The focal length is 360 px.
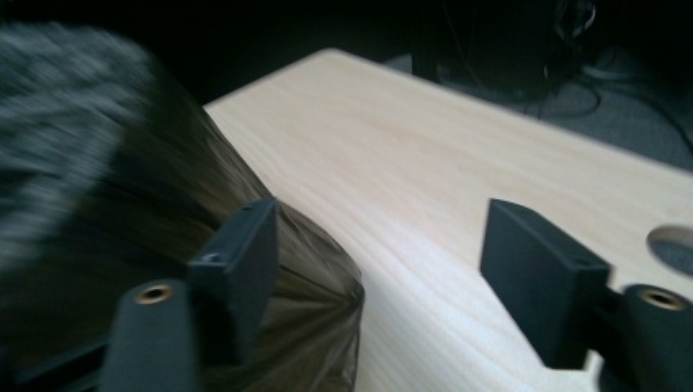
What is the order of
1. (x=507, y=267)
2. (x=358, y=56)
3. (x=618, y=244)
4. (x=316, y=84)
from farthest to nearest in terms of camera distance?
(x=358, y=56)
(x=316, y=84)
(x=618, y=244)
(x=507, y=267)

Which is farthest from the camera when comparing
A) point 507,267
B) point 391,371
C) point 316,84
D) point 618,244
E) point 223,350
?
point 316,84

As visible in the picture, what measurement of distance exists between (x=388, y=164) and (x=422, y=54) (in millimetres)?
1301

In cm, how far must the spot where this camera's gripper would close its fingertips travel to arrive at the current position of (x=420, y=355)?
15.8

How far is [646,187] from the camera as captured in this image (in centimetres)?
29.8

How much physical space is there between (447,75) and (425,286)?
4.976 feet

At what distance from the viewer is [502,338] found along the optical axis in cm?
22.9

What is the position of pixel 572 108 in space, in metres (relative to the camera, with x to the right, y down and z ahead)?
(0.947, -0.365, 1.474)

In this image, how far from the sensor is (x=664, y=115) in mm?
1364

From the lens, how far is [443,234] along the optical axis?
0.296 meters

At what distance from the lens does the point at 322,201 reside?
1.139 feet

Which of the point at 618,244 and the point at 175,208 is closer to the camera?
the point at 175,208

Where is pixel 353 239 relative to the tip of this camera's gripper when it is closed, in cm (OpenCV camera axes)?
(-0.2, 3.1, 19.5)

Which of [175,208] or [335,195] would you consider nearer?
[175,208]

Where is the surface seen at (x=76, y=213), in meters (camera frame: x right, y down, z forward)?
(-0.064, 0.004, 0.083)

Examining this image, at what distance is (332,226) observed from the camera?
1.056 ft

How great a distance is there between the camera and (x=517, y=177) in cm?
33.0

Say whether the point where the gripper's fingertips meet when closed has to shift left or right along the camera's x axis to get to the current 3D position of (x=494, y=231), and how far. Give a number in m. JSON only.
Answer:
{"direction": "right", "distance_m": 0.031}

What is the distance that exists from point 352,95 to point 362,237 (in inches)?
9.88

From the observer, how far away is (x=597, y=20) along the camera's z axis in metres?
1.500

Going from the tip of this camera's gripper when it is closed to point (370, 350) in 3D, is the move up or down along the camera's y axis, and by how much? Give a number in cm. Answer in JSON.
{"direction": "down", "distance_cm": 9.7}

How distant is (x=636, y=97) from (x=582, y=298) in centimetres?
187.6

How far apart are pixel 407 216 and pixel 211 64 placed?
104.3 centimetres

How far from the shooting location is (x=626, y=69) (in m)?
1.583

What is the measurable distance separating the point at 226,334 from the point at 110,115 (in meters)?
0.071

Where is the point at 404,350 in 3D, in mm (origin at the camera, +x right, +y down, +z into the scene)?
(39, 102, 234)

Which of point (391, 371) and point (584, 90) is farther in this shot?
point (584, 90)
